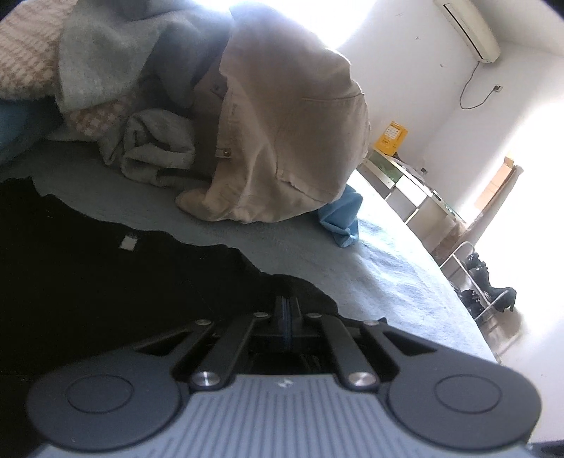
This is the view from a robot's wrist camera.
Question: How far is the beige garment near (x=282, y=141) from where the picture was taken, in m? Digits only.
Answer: 0.220

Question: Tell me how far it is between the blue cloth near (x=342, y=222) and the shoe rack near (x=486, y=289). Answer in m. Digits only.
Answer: 1.410

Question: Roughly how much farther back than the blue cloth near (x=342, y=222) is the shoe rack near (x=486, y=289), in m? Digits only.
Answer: 0.826

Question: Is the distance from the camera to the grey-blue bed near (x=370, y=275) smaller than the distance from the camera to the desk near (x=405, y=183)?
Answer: yep

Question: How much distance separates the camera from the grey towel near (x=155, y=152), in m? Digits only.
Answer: 0.211

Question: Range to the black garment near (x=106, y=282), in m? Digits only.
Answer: 0.129

